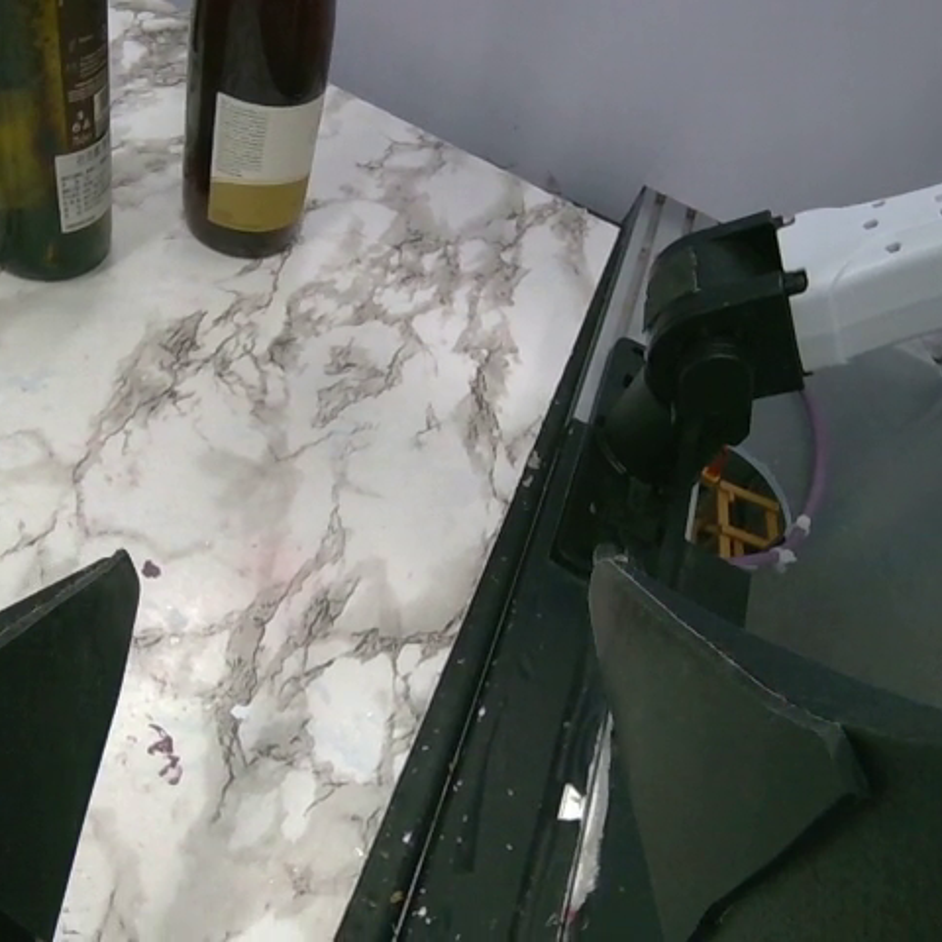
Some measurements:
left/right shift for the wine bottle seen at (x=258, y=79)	left: 0.06 metres
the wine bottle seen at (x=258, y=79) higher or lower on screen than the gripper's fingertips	higher
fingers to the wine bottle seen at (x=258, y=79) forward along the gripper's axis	0.32 metres
